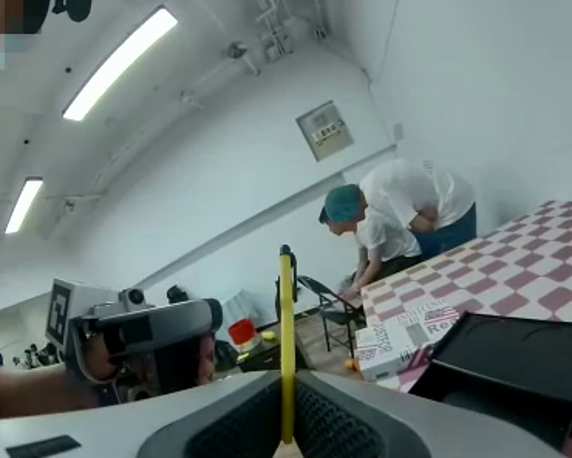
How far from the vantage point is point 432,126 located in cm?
160.9

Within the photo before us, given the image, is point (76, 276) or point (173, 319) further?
point (76, 276)

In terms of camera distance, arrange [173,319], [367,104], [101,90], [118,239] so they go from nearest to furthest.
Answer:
1. [173,319]
2. [101,90]
3. [367,104]
4. [118,239]

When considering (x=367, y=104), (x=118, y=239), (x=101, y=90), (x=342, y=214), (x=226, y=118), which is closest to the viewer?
(x=342, y=214)

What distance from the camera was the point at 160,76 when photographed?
2255 mm

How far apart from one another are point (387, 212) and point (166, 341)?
1.148 metres

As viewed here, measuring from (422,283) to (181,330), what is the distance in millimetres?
811

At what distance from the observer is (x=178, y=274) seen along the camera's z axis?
10.985 feet

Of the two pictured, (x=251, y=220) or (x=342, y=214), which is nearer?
(x=342, y=214)

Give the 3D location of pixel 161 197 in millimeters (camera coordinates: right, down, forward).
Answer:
(-1768, -478, 3125)

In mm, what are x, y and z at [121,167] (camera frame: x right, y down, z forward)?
(-2456, -965, 3088)

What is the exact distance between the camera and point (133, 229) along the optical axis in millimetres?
3309

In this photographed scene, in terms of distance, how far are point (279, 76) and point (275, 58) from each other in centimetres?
24.4

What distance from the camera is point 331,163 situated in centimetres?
263.1

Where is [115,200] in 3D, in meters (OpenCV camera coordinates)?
(-2.744, -0.517, 3.311)

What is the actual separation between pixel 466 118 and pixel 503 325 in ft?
4.607

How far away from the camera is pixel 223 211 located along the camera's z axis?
2.980m

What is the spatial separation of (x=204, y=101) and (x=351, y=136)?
6.279 ft

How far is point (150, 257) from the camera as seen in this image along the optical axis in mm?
3324

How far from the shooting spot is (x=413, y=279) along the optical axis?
80.7 cm

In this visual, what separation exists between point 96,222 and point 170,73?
9.255 ft

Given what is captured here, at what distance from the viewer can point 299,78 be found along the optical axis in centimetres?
256.6

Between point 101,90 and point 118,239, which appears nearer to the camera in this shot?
point 101,90
